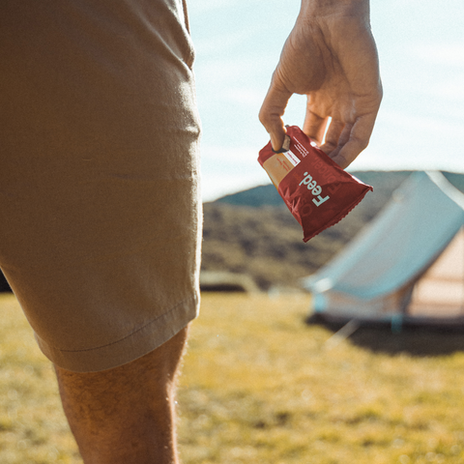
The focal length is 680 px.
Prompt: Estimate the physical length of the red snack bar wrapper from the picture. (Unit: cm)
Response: roughly 9.5 cm

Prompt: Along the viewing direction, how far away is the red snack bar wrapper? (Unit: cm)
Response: roughly 61.4 cm

